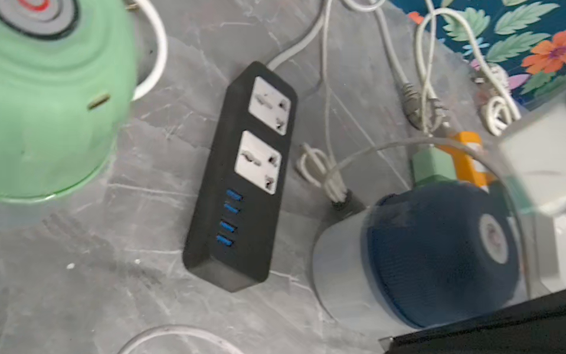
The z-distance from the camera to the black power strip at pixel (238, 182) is 0.26 m.
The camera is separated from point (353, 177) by 0.40 m.
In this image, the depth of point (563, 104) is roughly 0.13 m.
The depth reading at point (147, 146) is 0.26 m.
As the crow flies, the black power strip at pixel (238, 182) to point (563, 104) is 0.17 m.
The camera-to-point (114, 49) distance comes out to 0.13 m.
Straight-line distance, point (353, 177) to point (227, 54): 0.16 m.
